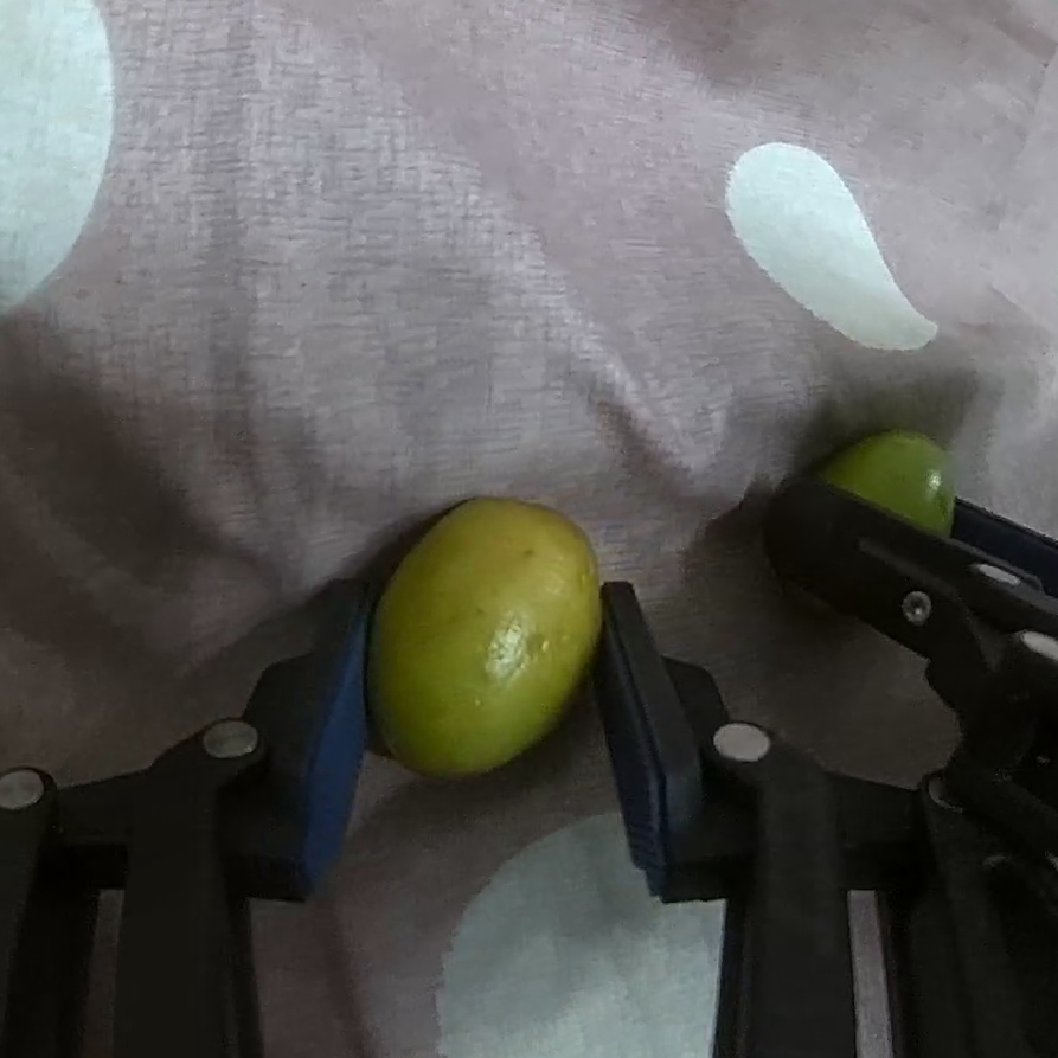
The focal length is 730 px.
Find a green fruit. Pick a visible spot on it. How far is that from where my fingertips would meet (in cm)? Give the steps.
Where the fingertips would meet: pixel (492, 610), depth ≈ 13.1 cm
Green fruit: pixel (482, 649), depth ≈ 9.6 cm
Ahead = object depth - fingertip depth = 9.6 - 13.1 = -3.5 cm
Right of the fingertips ≈ -0.1 cm
Down from the fingertips ≈ -0.3 cm
Distance = sqrt(ahead^2 + right^2 + down^2) = sqrt((-3.5)^2 + (-0.1)^2 + (-0.3)^2) = 3.5 cm
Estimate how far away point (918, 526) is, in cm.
10.4
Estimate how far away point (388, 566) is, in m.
0.114
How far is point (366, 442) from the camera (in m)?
0.107
